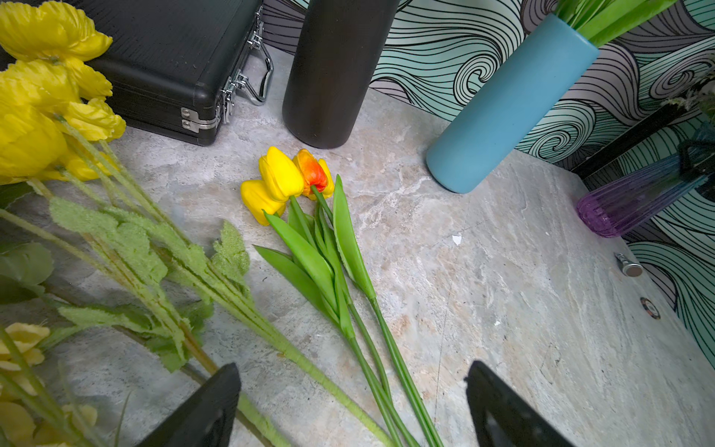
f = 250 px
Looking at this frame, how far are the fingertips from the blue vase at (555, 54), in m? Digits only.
0.367
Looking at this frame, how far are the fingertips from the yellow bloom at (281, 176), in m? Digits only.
0.171
